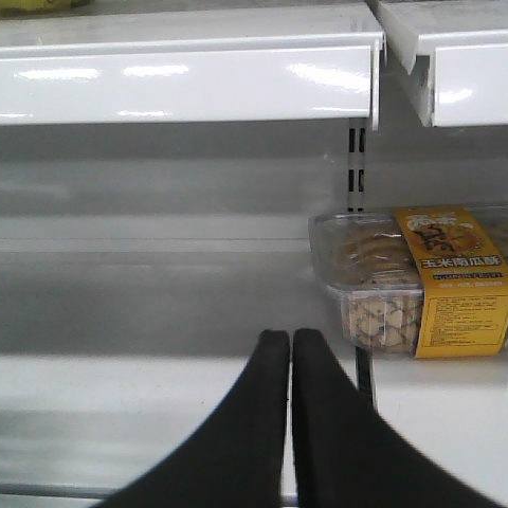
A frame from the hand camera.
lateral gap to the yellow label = 0.14 m to the right
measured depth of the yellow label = 0.41 m
